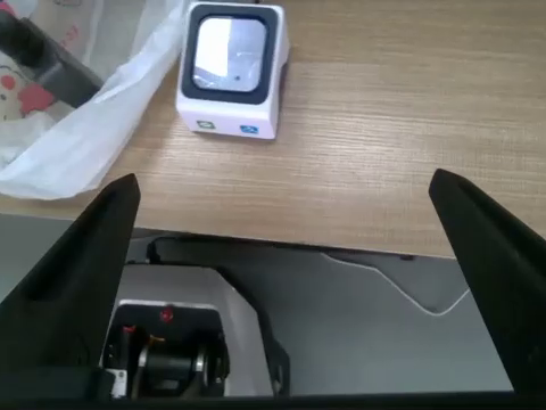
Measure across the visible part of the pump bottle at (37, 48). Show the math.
True size ≈ 3.6 cm
Endpoints: (22, 67), (47, 36)
Apparent size = √((47 − 22)² + (67 − 36)²) = 40 px
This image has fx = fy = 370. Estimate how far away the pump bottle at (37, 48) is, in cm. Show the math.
Depth = focal length × true size ÷ apparent size = 370 × 3.6 ÷ 40 = 33.3 cm
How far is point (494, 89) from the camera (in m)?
0.361
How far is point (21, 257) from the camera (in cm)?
119.2
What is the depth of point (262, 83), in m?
0.333
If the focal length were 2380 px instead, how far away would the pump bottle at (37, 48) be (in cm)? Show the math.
Depth = focal length × true size ÷ apparent size = 2380 × 3.6 ÷ 40 = 214.2 cm
